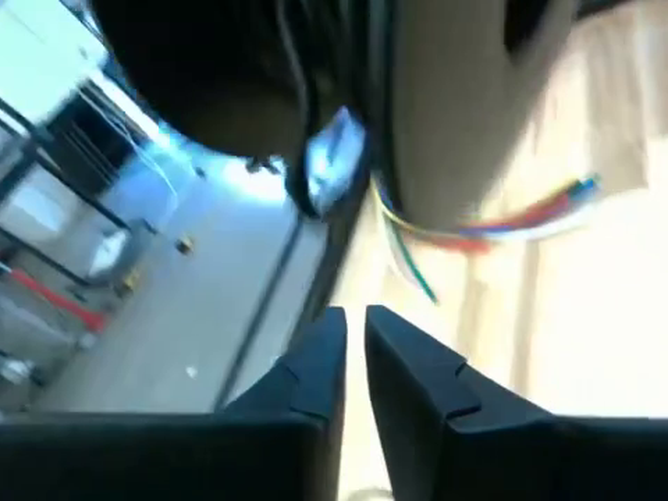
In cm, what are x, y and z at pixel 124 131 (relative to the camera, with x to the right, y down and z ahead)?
(-190.0, -107.8, 396.7)

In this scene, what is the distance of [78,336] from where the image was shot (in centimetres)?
287.4

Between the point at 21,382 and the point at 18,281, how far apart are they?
652 mm

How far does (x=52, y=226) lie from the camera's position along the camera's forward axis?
10.786 feet

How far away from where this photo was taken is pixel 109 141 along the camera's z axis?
3.891 metres

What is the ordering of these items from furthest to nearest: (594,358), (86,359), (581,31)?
(86,359)
(581,31)
(594,358)

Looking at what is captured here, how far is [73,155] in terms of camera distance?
369.2cm

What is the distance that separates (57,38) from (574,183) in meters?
4.362

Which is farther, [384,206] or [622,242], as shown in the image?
[384,206]

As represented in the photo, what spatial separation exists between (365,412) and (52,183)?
367.9 cm

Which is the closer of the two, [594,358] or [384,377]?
[384,377]

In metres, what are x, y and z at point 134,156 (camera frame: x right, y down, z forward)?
(-1.843, -0.866, 4.043)

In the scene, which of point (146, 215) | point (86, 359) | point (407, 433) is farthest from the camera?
point (146, 215)

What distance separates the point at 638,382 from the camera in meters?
0.275

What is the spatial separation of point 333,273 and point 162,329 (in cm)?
209.2

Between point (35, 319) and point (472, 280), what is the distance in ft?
10.687

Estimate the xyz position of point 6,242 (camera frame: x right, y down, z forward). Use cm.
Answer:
(-220.1, -5.2, 287.3)

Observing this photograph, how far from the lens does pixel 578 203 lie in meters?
0.374

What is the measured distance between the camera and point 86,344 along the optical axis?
274.6cm

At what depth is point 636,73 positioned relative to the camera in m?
0.428

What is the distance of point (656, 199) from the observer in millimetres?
340

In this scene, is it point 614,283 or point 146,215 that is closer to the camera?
point 614,283

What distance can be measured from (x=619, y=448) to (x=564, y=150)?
0.438 m
